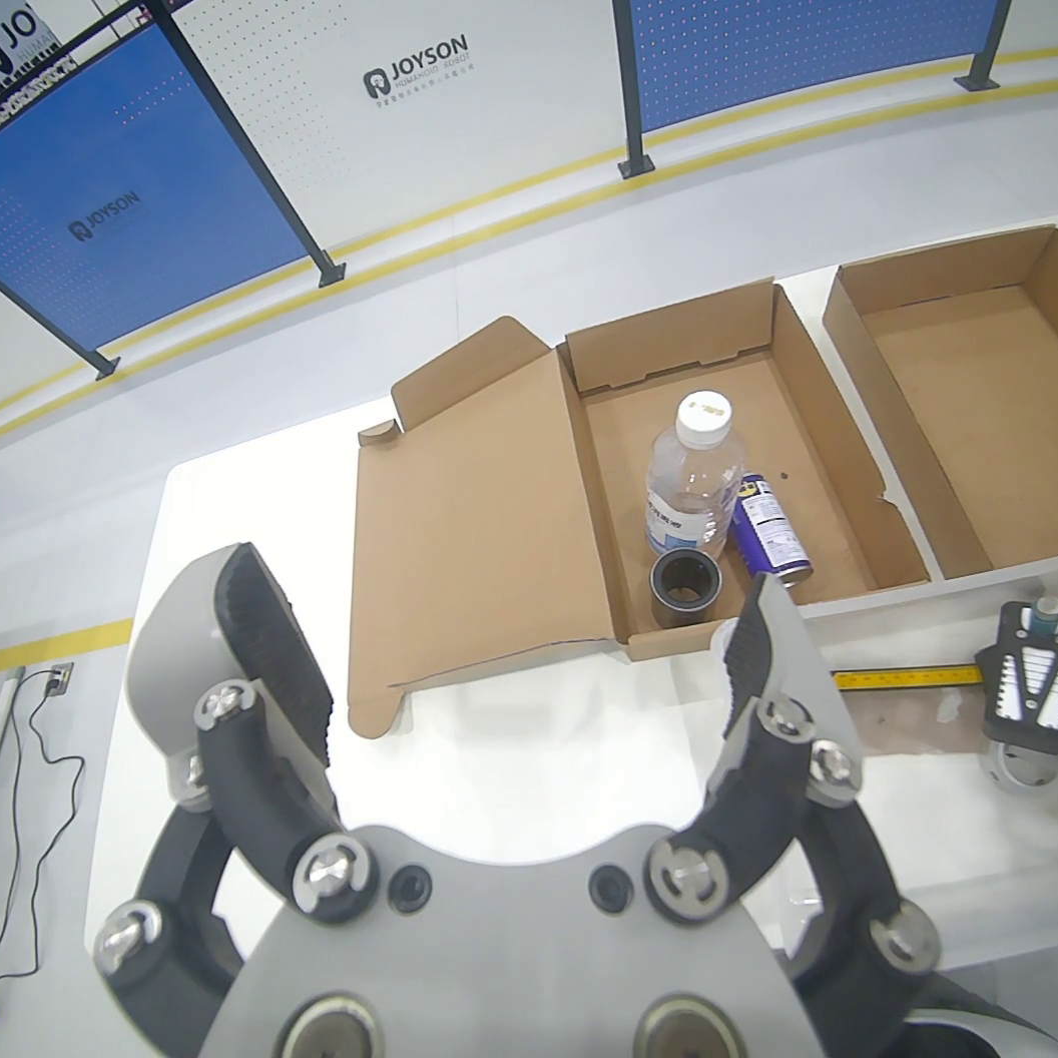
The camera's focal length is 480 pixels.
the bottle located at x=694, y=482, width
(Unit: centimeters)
About 5.9 cm.
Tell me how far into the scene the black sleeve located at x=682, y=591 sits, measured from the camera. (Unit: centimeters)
About 37.2 cm.
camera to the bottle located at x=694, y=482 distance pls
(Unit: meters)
About 0.303 m.
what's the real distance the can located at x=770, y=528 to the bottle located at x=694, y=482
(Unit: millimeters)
About 116 mm.
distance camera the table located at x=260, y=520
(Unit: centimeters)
About 59.6 cm.
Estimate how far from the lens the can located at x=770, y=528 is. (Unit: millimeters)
About 374 mm.
